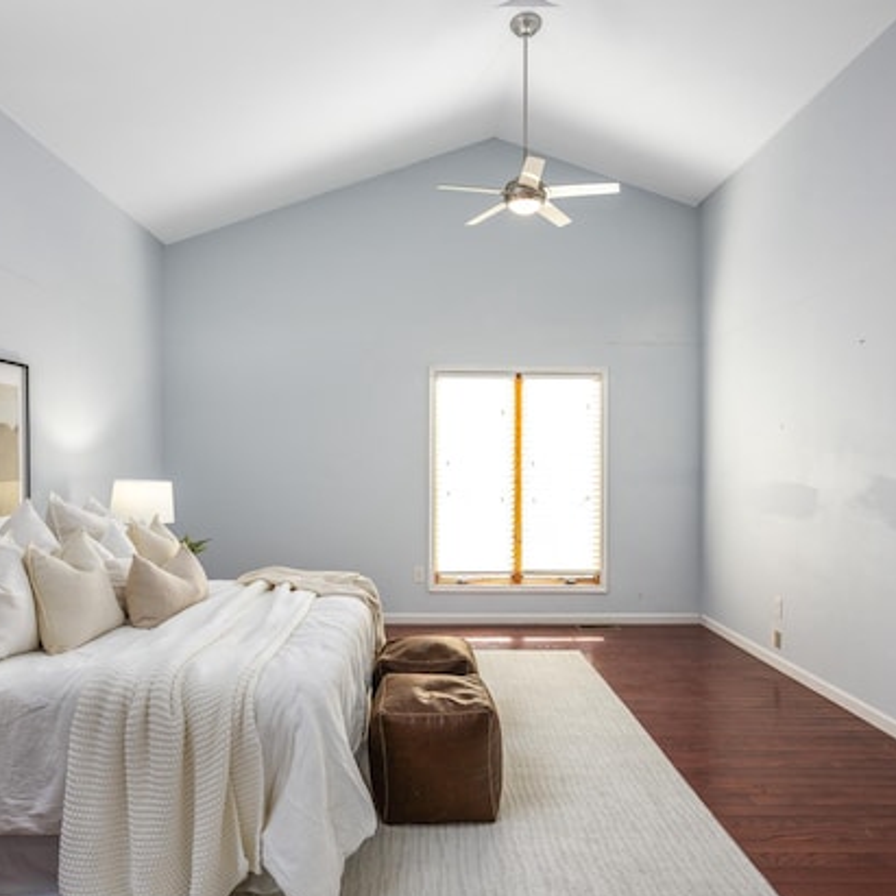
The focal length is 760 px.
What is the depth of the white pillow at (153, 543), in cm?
382.0
